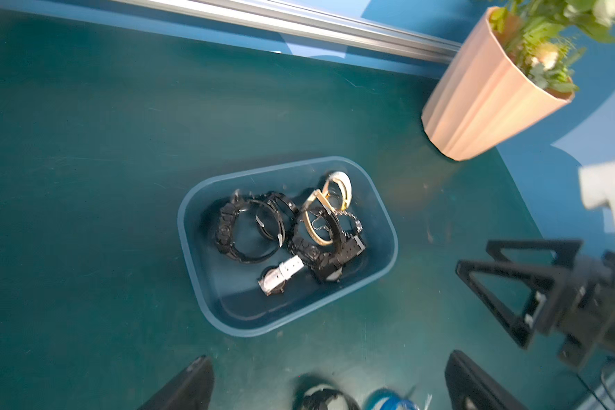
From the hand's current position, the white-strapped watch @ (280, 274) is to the left.
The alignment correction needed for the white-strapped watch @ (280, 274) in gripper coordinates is 52 millimetres left and 73 millimetres down.
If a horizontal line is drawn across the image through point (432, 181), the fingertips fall below it.
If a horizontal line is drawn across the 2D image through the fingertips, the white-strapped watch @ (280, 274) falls above it.
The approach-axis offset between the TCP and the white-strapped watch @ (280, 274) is 134 millimetres.
